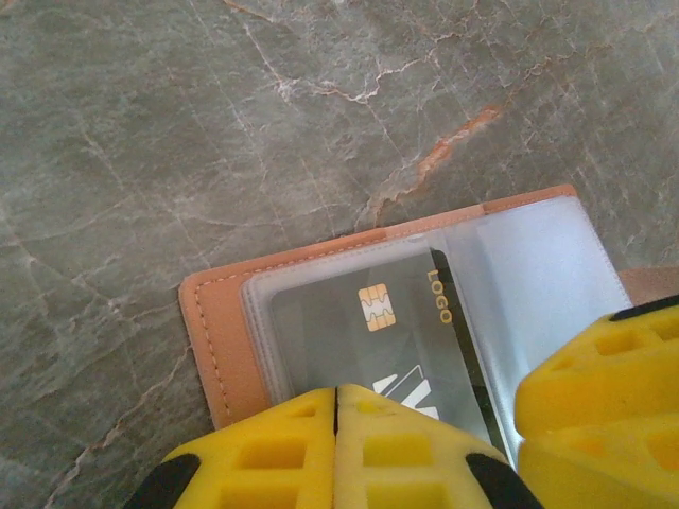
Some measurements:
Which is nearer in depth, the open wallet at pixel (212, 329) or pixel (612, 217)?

the open wallet at pixel (212, 329)

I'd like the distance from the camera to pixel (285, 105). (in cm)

about 11.4 cm

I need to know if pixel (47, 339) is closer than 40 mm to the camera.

no

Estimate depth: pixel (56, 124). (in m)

about 0.086 m

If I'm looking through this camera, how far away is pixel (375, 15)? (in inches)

about 5.3 in

